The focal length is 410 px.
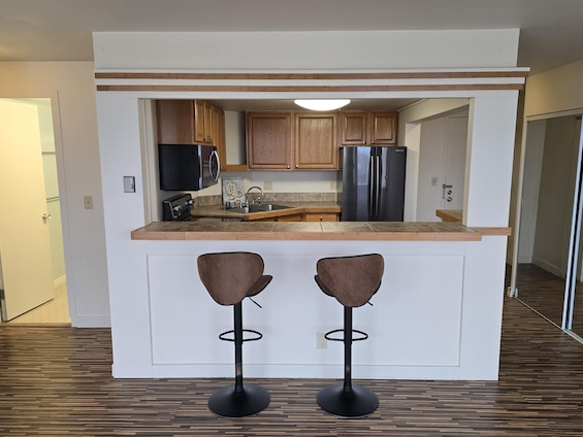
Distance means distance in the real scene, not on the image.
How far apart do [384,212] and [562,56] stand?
7.92 feet

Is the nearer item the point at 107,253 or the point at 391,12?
the point at 391,12

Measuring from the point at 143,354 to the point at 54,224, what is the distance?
3.11 meters

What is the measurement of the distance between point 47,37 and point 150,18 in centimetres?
91

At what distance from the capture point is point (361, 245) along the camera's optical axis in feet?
9.02

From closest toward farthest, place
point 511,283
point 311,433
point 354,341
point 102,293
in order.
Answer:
1. point 311,433
2. point 354,341
3. point 102,293
4. point 511,283

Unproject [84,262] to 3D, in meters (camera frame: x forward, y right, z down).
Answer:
(3.78, -1.89, 0.40)

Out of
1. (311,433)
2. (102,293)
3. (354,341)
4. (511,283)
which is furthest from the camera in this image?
(511,283)

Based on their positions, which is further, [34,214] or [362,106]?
[362,106]

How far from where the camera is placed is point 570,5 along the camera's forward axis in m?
2.19

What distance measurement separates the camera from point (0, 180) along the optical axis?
3.90 metres

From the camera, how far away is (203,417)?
2456mm

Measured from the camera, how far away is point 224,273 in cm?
238

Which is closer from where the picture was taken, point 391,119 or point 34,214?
point 34,214

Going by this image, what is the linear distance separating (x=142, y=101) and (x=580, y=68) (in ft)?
11.7

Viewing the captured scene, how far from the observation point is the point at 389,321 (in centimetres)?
284

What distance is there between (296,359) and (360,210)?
2630mm

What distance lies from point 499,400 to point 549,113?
2.86m

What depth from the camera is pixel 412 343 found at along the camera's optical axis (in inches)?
112

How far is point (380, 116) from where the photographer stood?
5.45m

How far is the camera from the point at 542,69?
393 cm

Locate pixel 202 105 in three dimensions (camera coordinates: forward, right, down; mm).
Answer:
(3817, -817, -1040)

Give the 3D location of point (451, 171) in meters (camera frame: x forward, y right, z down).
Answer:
(5.87, 2.29, -0.67)
